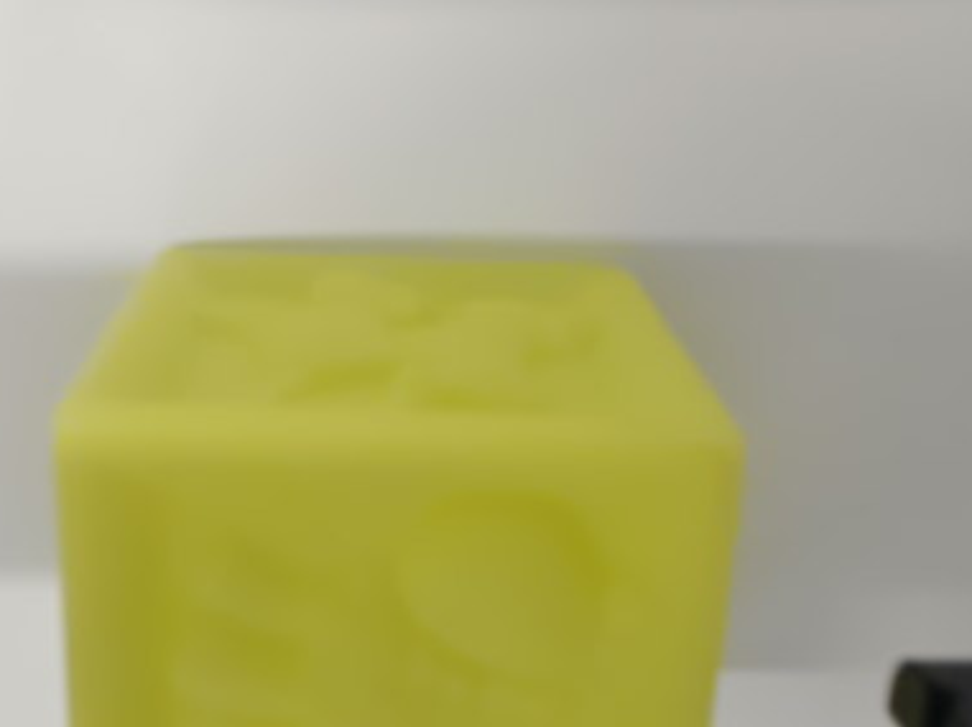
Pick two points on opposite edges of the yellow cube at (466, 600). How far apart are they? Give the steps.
True size ≈ 5.5 cm
Endpoints: (67, 600), (725, 600)
Size in the image = 725 − 67 = 658 px
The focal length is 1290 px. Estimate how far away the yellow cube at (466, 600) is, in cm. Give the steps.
Distance from the camera = focal length × true size ÷ size in the image = 1290 × 5.5 ÷ 658 = 10.8 cm
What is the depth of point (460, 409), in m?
0.110
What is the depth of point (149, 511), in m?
0.106
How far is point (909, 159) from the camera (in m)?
0.146
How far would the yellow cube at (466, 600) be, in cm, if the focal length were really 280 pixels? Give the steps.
Distance from the camera = focal length × true size ÷ size in the image = 280 × 5.5 ÷ 658 = 2.3 cm
